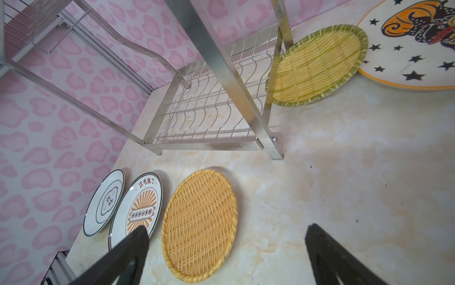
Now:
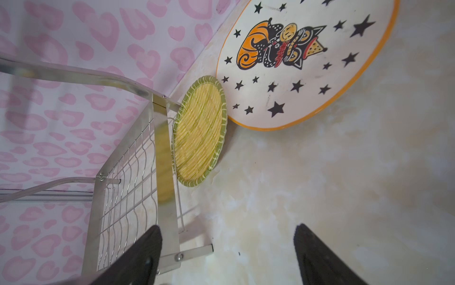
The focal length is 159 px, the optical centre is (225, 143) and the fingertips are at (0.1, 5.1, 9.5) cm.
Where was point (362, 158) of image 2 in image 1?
out of view
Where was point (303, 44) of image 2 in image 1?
out of view
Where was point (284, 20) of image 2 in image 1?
out of view
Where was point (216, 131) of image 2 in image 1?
[336, 72]
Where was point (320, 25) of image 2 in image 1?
out of view
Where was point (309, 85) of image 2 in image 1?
out of view
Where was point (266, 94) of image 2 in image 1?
[406, 62]
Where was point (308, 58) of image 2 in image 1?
out of view
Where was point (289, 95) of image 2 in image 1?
[434, 70]
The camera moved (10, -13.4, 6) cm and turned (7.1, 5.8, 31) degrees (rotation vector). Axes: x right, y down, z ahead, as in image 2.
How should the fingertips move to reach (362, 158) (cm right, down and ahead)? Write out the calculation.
Same point in image 1: out of view, so can't triangulate
Depth by eye: about 14.5 cm
Right of the camera = (x - centre x) * depth / focal length = (362 - 225) * 14.5 / 159 = 12.5 cm
Down from the camera = (y - centre y) * depth / focal length = (158 - 143) * 14.5 / 159 = 1.4 cm
From the fingertips = (right, down, depth) - fingertips = (12.5, 1.4, 14.5) - (0.1, 5.1, 9.5) = (12.4, -3.7, 5.0) cm
Would the fingertips close on that exact spot? no
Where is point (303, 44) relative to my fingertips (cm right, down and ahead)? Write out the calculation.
Same point in image 1: out of view, so can't triangulate
Depth by eye: about 19.8 cm
Right of the camera: about 9.8 cm
Down from the camera: about -11.4 cm
From the fingertips = (right, down, depth) - fingertips = (9.8, -11.4, 19.8) - (0.1, 5.1, 9.5) = (9.7, -16.5, 10.3) cm
Would the fingertips close on that exact spot? no
